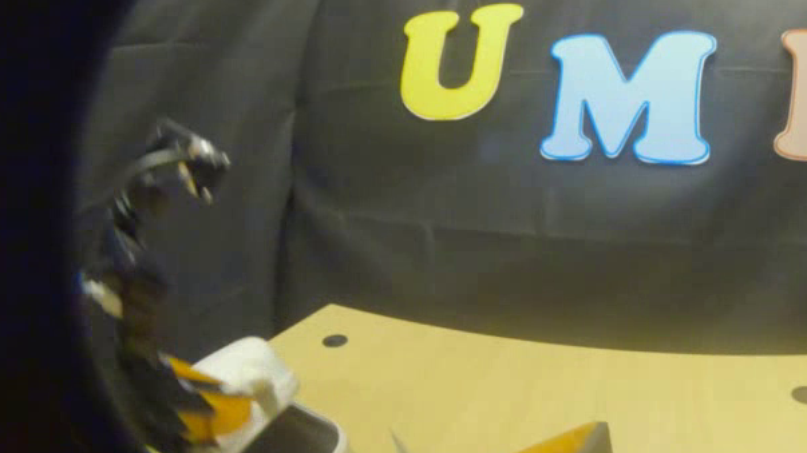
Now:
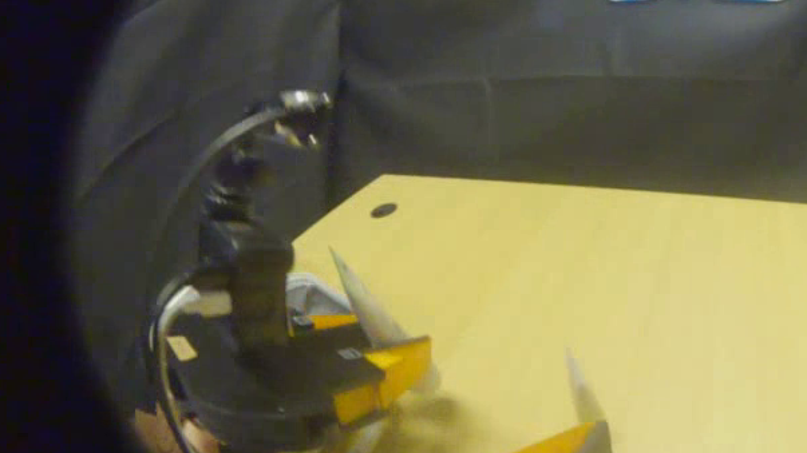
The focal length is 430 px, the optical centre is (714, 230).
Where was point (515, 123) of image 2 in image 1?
[455, 269]
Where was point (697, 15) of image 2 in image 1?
[623, 178]
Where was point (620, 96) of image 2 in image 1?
[551, 252]
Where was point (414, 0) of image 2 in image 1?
[365, 126]
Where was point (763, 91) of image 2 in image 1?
[682, 250]
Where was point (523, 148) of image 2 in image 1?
[462, 294]
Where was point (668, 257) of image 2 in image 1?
[597, 414]
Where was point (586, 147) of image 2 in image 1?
[520, 298]
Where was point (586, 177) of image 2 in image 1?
[520, 326]
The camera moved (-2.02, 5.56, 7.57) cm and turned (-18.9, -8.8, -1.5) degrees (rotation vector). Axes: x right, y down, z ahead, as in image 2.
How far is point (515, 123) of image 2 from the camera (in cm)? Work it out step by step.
In image 1: (455, 269)
Lens distortion: too large to triangulate
Depth by eye ≈ 84.0 cm
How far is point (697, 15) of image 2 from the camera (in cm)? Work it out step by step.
In image 1: (623, 178)
Lens distortion: too large to triangulate
Depth by eye ≈ 72.4 cm
